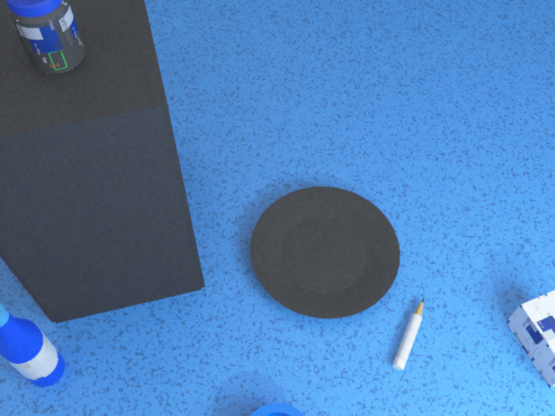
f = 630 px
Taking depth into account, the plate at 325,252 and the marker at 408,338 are 21 cm apart.
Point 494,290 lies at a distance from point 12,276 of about 84 cm.
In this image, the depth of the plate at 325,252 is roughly 112 cm.
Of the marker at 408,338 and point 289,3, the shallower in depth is the marker at 408,338.
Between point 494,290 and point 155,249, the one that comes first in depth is point 155,249.
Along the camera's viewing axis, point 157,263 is 97 cm out.
